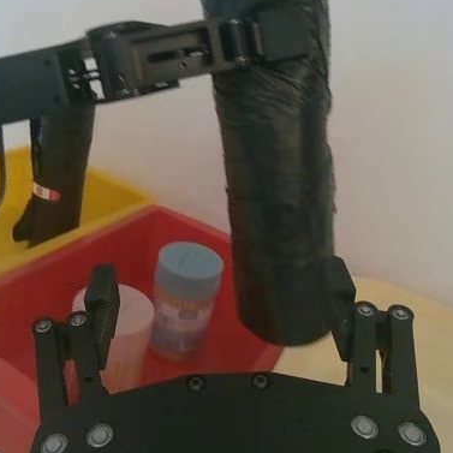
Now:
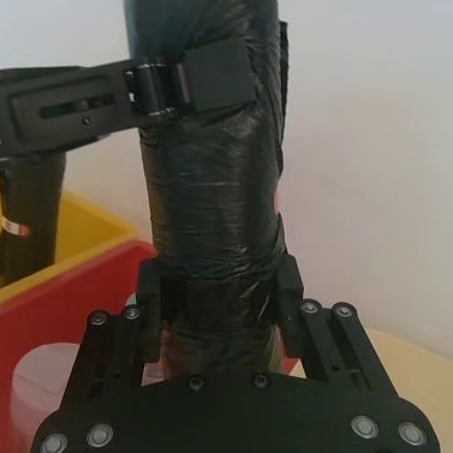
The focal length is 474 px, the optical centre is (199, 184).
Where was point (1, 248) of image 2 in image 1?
[31, 212]
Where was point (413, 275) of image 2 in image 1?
[407, 231]
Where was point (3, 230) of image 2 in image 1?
[33, 195]
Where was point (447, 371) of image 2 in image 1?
[436, 312]
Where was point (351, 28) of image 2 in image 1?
[355, 11]
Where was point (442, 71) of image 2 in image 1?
[434, 49]
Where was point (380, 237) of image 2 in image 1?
[378, 198]
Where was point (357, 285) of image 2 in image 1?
[357, 242]
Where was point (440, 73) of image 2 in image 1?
[432, 51]
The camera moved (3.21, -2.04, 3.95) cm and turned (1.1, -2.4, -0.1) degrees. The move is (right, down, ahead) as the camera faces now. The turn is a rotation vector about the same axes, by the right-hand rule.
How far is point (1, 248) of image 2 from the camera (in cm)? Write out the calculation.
Match in image 1: (31, 212)
Lens distortion: small
With the camera's turn undone = (31, 212) rotated by (-1.1, 2.4, 0.1) degrees = (53, 220)
Disparity in x = 53 - 1 = 52 px
Pixels from centre = 53 - 199 = -146 px
Depth = (focal length * move right - pixels from centre * move ahead) / disparity = (474 * 3.21 - (-146) * 3.95) / 52 = (1521.54 - (-576.7)) / 52 = 2098.24 / 52 = 40.4 cm
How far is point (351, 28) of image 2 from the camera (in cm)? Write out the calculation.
Match in image 1: (355, 11)
Lens distortion: small
With the camera's turn undone = (355, 11) rotated by (-1.1, 2.4, 0.1) degrees = (376, 19)
Disparity in x = 376 - 351 = 25 px
Pixels from centre = 376 - 199 = 177 px
Depth = (focal length * move right - pixels from centre * move ahead) / disparity = (474 * 3.21 - 177 * 3.95) / 25 = (1521.54 - 699.15) / 25 = 822.39 / 25 = 32.9 cm
